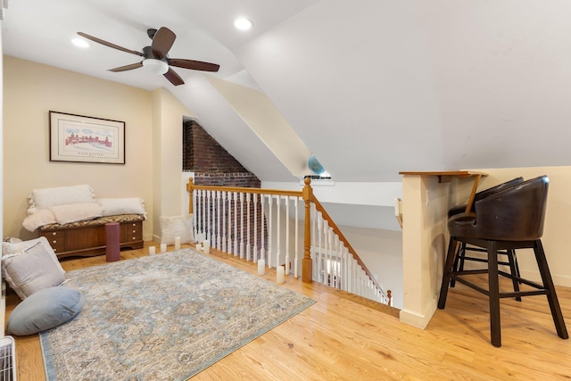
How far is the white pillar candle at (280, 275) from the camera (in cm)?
275.6
